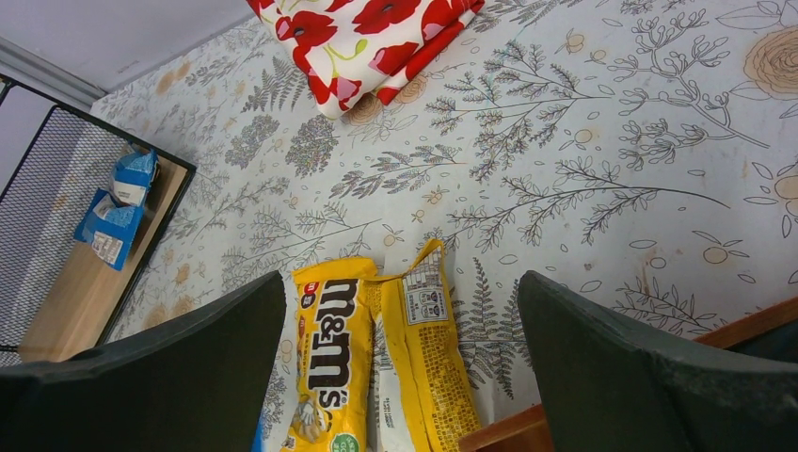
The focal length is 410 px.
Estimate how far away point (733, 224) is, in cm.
18.1
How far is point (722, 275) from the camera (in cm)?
17.7
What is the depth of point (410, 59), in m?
0.303
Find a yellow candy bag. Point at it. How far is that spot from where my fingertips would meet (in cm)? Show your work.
Where the fingertips would meet: pixel (400, 280), depth ~ 14.9 cm
Yellow candy bag: pixel (333, 329), depth ~ 24.6 cm
Forward = object depth - fingertip depth = 24.6 - 14.9 = 9.7 cm
Right of the fingertips ~ -4.1 cm
Down from the fingertips ~ 4.1 cm
Straight-line distance = sqrt(forward**2 + right**2 + down**2) = sqrt(9.7**2 + (-4.1)**2 + 4.1**2) = 11.3 cm
